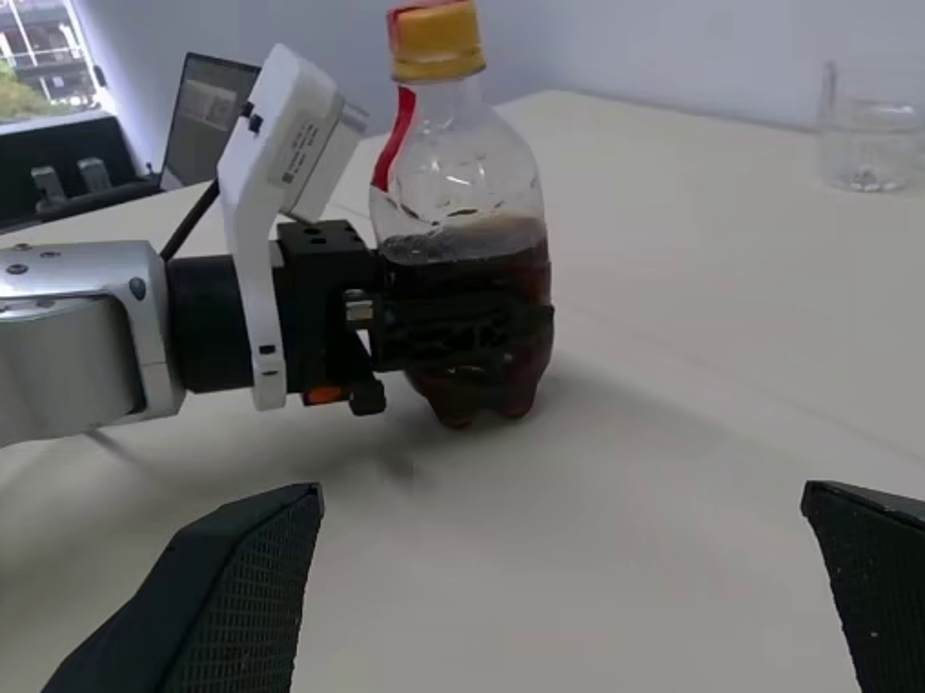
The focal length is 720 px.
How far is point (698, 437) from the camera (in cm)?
30.4
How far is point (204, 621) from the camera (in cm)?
6.5
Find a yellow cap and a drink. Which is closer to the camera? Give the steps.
Yellow cap: pixel (434, 35), depth ≈ 24.5 cm
Drink: pixel (498, 253), depth ≈ 27.1 cm
Compare the depths: 24.5 < 27.1
Answer: yellow cap
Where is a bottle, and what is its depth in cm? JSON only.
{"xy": [457, 208], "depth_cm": 26.6}
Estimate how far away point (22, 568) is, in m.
0.275
